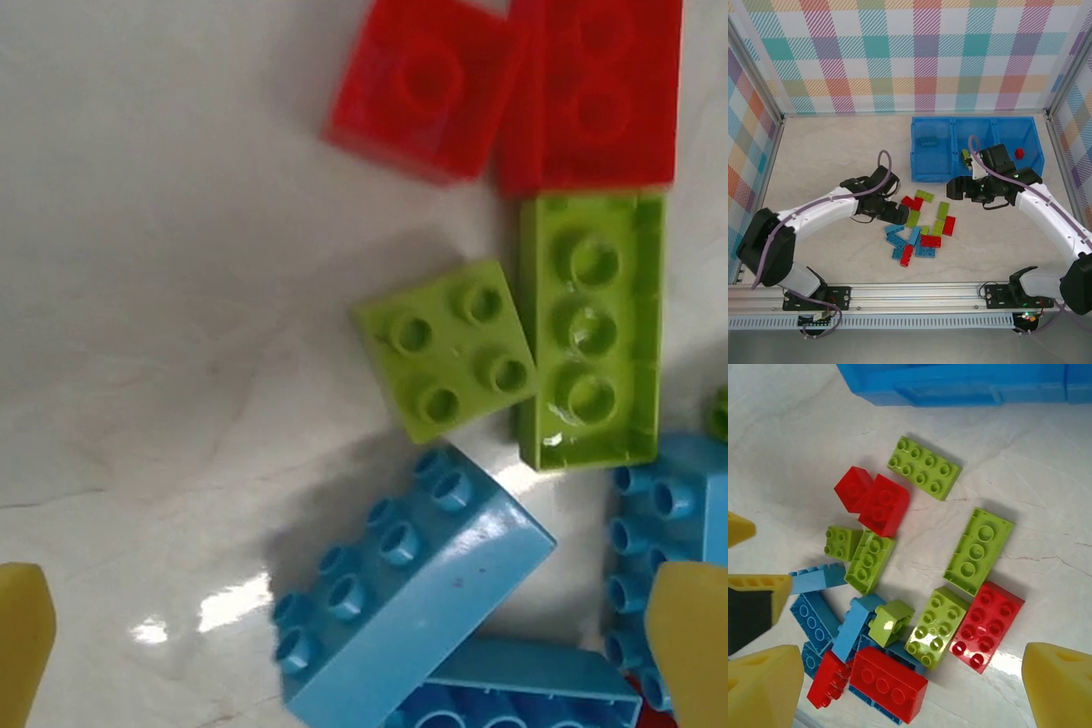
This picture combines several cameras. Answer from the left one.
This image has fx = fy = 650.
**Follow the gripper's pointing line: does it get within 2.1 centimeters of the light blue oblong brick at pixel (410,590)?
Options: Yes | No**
No

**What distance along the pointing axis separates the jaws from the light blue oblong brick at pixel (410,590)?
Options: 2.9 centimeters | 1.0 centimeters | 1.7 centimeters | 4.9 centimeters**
2.9 centimeters

